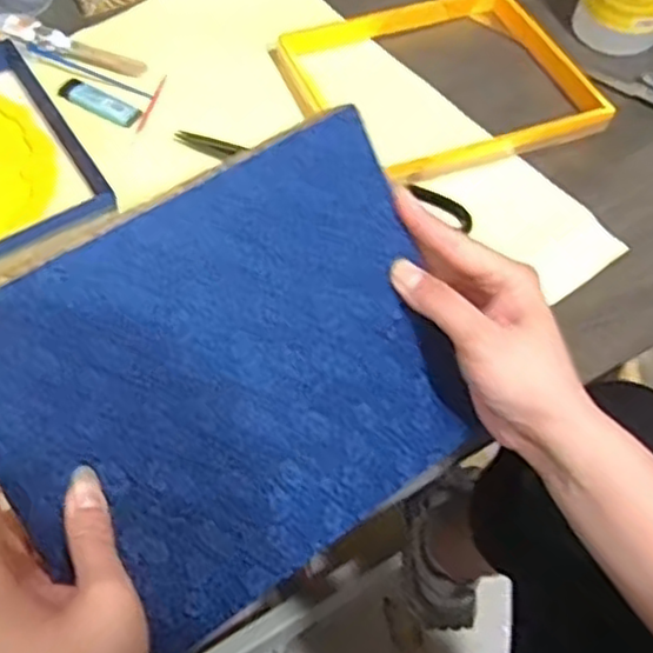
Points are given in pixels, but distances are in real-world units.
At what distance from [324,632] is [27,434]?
0.872 metres

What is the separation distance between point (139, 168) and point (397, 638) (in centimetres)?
79.5

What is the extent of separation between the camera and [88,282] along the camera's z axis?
1.179 ft

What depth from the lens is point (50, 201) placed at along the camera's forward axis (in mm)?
584

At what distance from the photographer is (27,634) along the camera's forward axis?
12.33 inches

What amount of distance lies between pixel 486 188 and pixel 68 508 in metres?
0.425

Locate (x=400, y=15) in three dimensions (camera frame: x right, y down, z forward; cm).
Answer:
(7.0, -29.3, 72.9)

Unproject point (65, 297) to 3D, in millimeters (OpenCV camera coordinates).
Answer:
(-121, -13, 355)

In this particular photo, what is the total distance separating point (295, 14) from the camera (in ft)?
2.474

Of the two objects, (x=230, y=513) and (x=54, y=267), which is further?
(x=230, y=513)

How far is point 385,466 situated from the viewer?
0.454 metres

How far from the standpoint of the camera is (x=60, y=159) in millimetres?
599

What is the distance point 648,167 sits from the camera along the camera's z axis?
67.6 cm

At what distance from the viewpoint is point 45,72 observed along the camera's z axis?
0.659 m

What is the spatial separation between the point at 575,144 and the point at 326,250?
1.153ft

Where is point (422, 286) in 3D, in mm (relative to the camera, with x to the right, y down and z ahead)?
(51, -22, 433)

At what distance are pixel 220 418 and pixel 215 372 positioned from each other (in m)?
0.024

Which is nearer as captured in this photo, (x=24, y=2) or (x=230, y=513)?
(x=230, y=513)

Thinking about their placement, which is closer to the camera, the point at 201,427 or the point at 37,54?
the point at 201,427

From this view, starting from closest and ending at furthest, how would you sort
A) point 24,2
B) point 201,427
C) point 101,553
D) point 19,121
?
point 101,553, point 201,427, point 19,121, point 24,2

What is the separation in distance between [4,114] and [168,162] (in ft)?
0.468

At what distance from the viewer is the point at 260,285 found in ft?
1.322

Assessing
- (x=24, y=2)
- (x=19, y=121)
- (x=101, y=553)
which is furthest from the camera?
(x=24, y=2)
